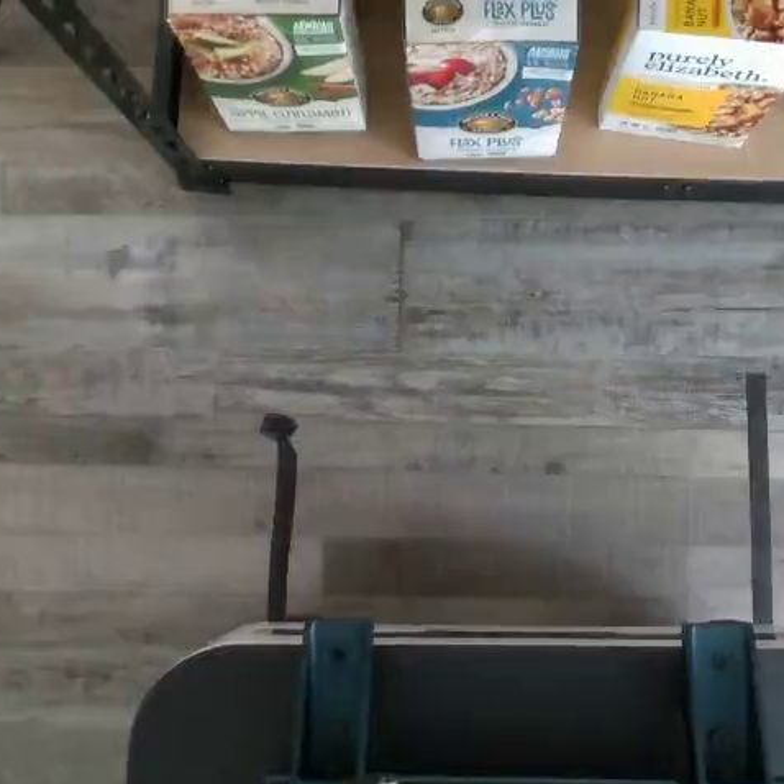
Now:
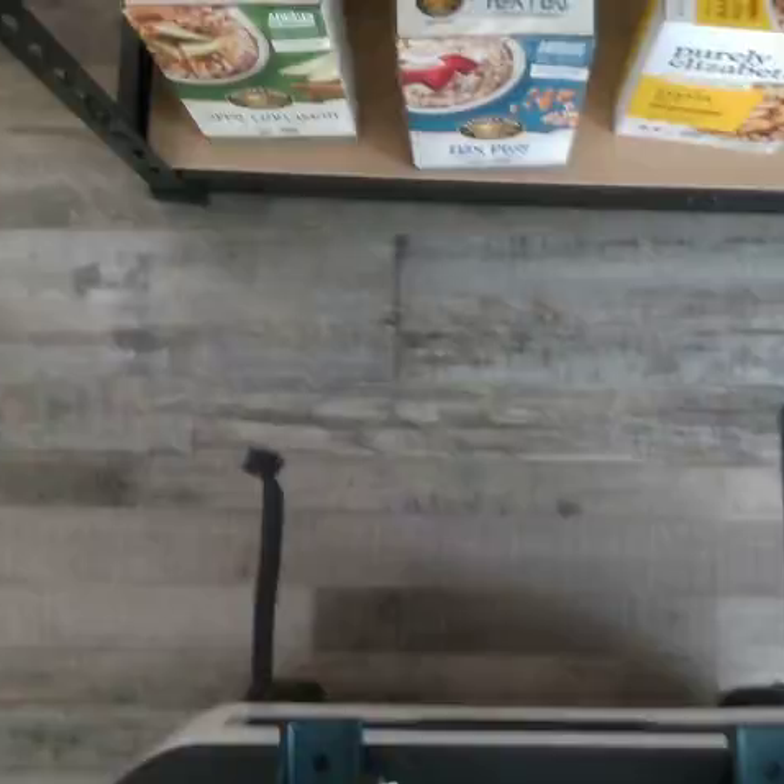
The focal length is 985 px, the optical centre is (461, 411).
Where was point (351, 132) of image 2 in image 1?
[361, 126]
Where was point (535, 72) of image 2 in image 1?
[526, 74]
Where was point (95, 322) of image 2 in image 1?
[126, 299]
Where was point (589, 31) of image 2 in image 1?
[573, 38]
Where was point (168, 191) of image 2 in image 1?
[195, 180]
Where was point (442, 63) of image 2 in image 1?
[444, 65]
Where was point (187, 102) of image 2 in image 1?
[216, 100]
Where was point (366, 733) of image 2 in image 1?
[375, 638]
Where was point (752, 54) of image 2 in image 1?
[716, 58]
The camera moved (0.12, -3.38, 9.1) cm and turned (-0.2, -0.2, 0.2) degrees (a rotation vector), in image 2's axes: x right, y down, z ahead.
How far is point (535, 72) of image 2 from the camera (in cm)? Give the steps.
In image 1: (526, 74)
Lens distortion: small
Without the rotation = (526, 74) rotated by (0.2, 0.2, -0.2) degrees = (528, 70)
Shift in x = 528 − 535 = -7 px, too small to triangulate
Depth ≈ 65.8 cm
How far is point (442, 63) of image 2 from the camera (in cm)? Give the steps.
In image 1: (444, 65)
Lens distortion: small
Without the rotation = (444, 65) rotated by (0.2, 0.2, -0.2) degrees = (446, 61)
Shift in x = 446 − 442 = 4 px, too small to triangulate
Depth ≈ 64.3 cm
